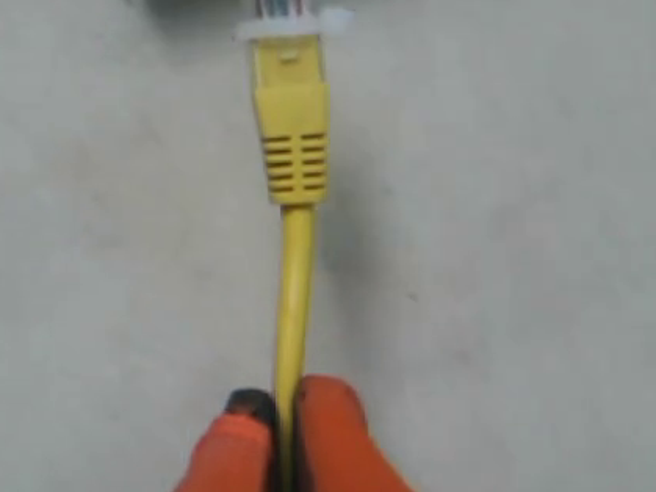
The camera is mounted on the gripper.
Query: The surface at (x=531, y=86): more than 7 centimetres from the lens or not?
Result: yes
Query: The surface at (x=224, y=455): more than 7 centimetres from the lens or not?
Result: yes
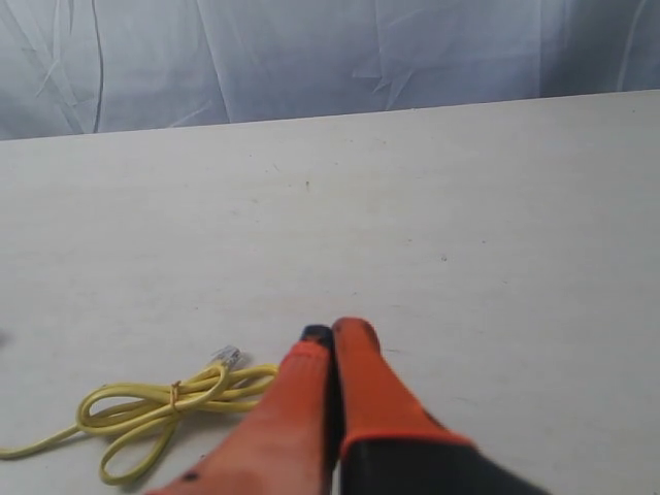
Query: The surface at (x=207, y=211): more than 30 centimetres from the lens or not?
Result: yes
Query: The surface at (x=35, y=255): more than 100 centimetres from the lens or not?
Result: no
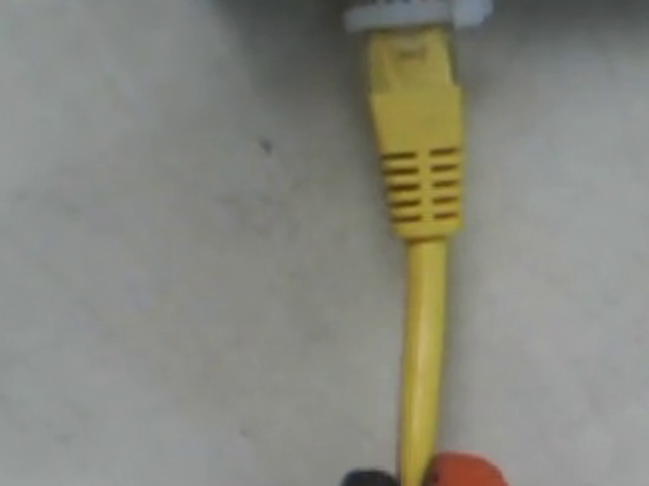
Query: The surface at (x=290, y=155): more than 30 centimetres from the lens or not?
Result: no
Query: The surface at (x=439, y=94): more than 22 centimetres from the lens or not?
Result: no
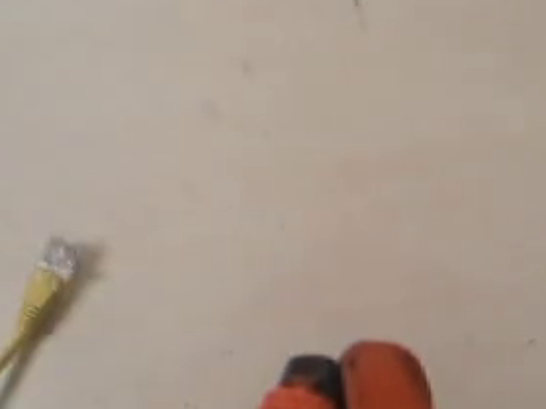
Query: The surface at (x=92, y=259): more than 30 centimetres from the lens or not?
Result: yes
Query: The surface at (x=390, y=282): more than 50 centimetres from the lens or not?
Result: no
